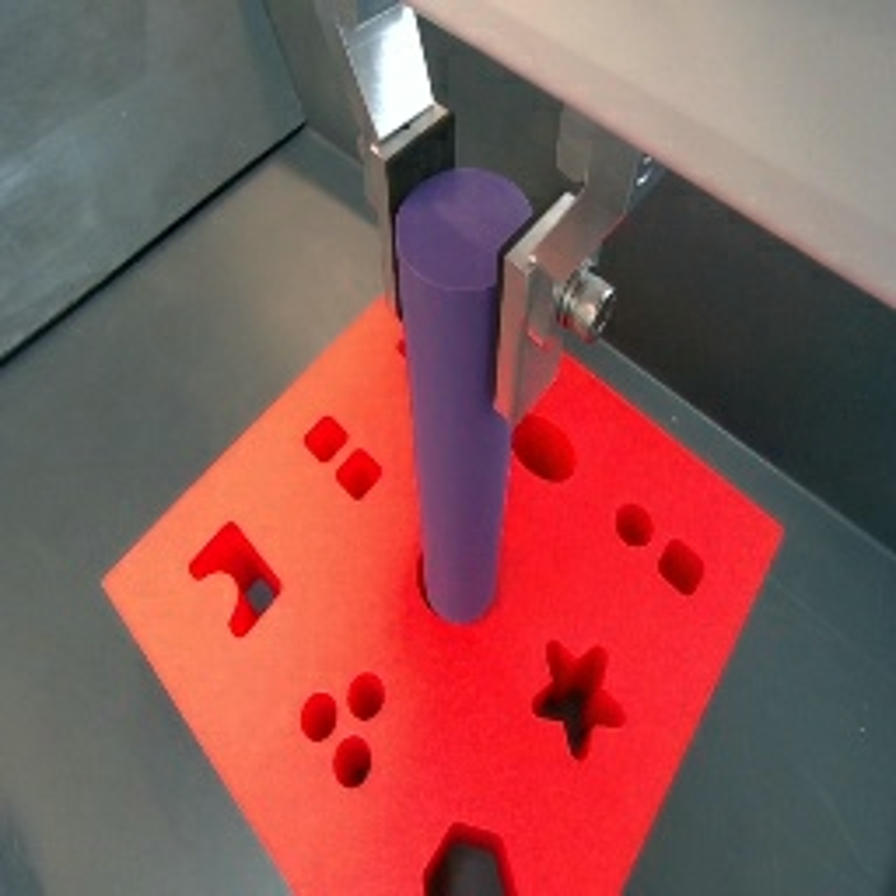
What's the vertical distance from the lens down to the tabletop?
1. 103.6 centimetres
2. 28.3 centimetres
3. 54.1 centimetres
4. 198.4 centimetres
2
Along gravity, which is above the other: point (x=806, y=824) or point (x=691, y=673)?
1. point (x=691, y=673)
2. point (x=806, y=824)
1
